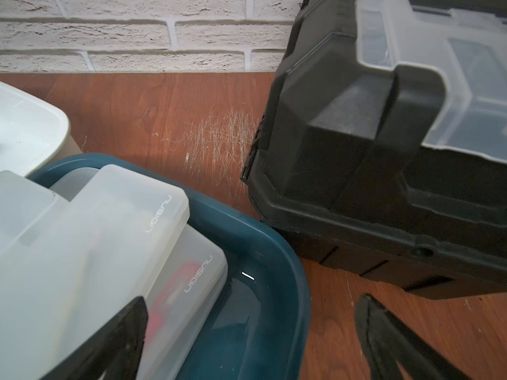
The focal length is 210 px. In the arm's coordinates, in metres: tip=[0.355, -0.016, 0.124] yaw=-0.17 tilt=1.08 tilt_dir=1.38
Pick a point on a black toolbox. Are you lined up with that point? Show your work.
Black toolbox: at (445, 223)
Going straight down, the gripper lands at: (249, 327)
Error right in the picture ~ 0.097 m
Error up in the picture ~ 0.036 m
Picture right, in the arm's axes = (cos(yaw), sin(yaw)) = (cos(-0.17), sin(-0.17)) = (0.986, -0.169)
Picture up, in the arm's axes = (-sin(yaw), cos(yaw)) = (0.169, 0.986)
Move = error right * picture right + error up * picture up = 0.097 * (0.986, -0.169) + 0.036 * (0.169, 0.986) = (0.102, 0.019) m
New position = tip + move = (0.355, -0.016) + (0.102, 0.019) = (0.457, 0.003) m
Distance to move = sqrt(0.102**2 + 0.019**2) = 0.104 m
Lined up (within 0.02 m)? 0.104 >= 0.02, so no
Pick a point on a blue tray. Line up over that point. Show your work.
Blue tray: at (250, 342)
Going straight down, the gripper lands at: (249, 327)
Error right in the picture ~ 0.002 m
Error up in the picture ~ -0.010 m
Picture right, in the arm's axes = (cos(yaw), sin(yaw)) = (cos(-0.17), sin(-0.17)) = (0.986, -0.169)
Picture up, in the arm's axes = (-sin(yaw), cos(yaw)) = (0.169, 0.986)
Move = error right * picture right + error up * picture up = 0.002 * (0.986, -0.169) + (-0.010) * (0.169, 0.986) = (0.000, -0.010) m
New position = tip + move = (0.355, -0.016) + (0.000, -0.010) = (0.355, -0.026) m
Distance to move = sqrt(0.000**2 + (-0.010)**2) = 0.010 m
Lined up before moving (within 0.02 m)? 0.010 < 0.02, so yes
